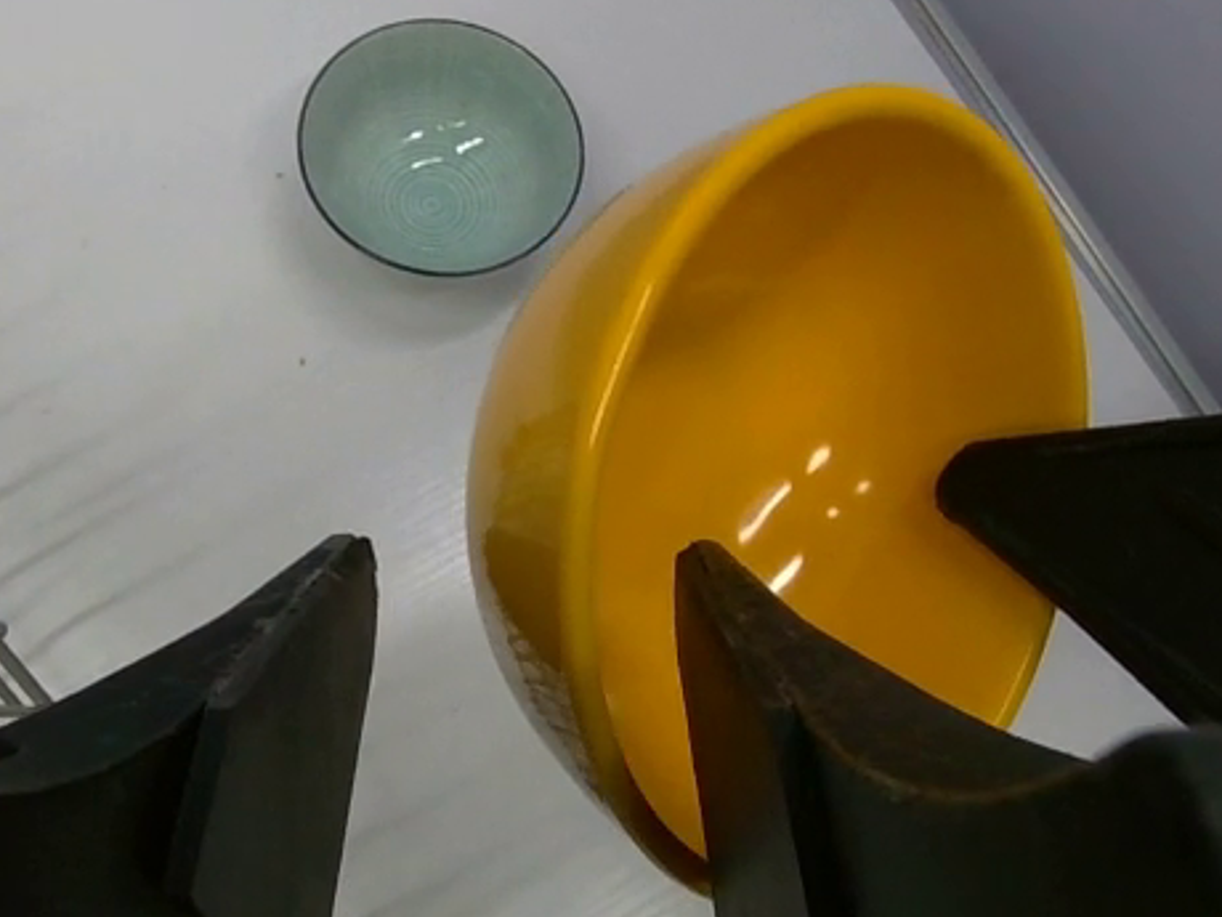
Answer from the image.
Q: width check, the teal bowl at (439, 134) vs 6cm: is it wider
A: Yes.
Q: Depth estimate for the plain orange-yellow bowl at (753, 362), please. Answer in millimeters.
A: 186mm.
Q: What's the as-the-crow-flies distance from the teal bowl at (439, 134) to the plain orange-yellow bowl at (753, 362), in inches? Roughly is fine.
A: 12in.
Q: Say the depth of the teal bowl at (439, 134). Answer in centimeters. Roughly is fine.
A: 45cm.
